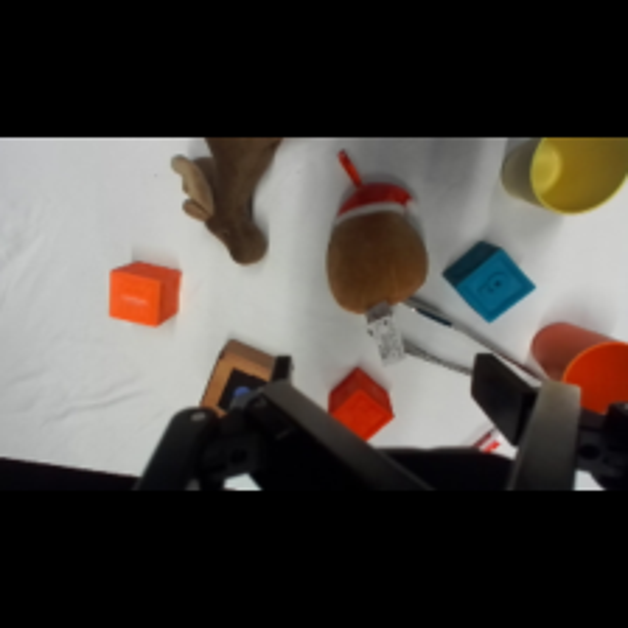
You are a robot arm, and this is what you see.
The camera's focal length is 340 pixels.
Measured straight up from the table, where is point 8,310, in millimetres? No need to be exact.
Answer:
0 millimeters
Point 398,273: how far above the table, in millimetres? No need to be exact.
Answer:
76 millimeters
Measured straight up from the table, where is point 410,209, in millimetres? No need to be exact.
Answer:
24 millimeters
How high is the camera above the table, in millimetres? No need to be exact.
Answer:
390 millimeters
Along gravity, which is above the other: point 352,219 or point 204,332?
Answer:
point 352,219
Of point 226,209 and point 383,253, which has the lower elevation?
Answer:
point 226,209
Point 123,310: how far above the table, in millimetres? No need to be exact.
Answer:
51 millimeters
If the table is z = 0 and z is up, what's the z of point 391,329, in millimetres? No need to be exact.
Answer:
84 millimeters
